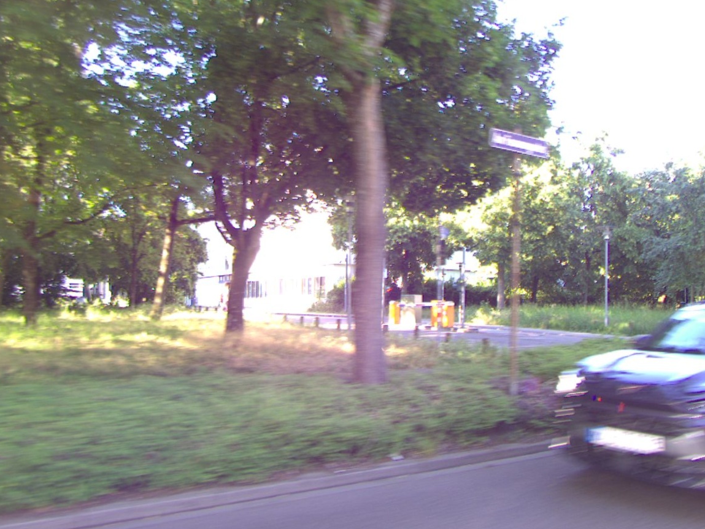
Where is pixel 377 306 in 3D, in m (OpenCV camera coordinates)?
(0.29, 0.49, 7.30)

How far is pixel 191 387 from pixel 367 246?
2.54 m

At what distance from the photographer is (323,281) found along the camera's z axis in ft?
173

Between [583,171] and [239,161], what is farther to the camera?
[583,171]

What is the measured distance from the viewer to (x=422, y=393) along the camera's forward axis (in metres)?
6.63

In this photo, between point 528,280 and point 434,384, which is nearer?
point 434,384

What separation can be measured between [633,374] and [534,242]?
1156 inches

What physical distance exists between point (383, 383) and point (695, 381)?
122 inches

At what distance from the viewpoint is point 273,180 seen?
15189 millimetres

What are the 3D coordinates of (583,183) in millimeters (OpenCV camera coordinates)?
(13976, -4673, 37733)

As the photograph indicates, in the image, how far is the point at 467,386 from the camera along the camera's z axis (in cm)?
678

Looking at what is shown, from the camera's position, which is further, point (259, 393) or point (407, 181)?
point (407, 181)

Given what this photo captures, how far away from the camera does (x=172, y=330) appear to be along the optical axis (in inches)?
588

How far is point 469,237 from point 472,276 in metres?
15.8

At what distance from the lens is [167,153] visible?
9.86 m

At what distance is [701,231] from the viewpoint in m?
25.2

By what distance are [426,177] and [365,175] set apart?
11.6 m

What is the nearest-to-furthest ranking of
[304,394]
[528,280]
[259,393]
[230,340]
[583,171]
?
[259,393] → [304,394] → [230,340] → [583,171] → [528,280]

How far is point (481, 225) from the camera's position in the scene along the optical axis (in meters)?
32.6

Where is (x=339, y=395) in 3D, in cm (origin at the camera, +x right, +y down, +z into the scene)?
(-15, 131, 621)

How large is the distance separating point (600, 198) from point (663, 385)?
35276 millimetres

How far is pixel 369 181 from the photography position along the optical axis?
6.99 m

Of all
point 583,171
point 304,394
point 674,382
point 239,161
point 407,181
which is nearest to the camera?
point 674,382
